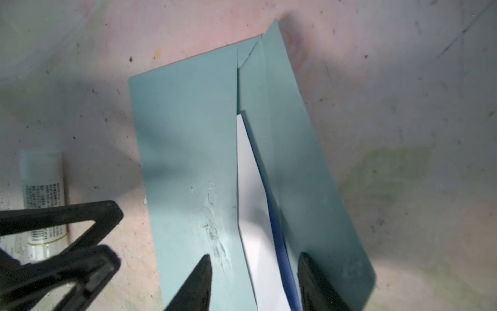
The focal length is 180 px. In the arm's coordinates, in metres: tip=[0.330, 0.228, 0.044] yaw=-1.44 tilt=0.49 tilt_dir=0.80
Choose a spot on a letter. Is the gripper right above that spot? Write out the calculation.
Letter: at (250, 188)
Where the gripper would land: (262, 239)
Error right in the image ≈ -0.008 m
Error up in the image ≈ 0.032 m
Image right, in the arm's axes = (cos(yaw), sin(yaw)) = (cos(-1.44), sin(-1.44)) = (0.130, -0.991)
Image up, in the arm's axes = (-sin(yaw), cos(yaw)) = (0.991, 0.130)
Move = error right × image right + error up × image up = -0.008 × (0.130, -0.991) + 0.032 × (0.991, 0.130) = (0.031, 0.012) m
New position = tip + move = (0.330, 0.228) + (0.031, 0.012) = (0.361, 0.240) m
Distance to move = √(0.031² + 0.012²) = 0.033 m
Lined up (within 0.02 m)? 0.033 ≥ 0.02, so no
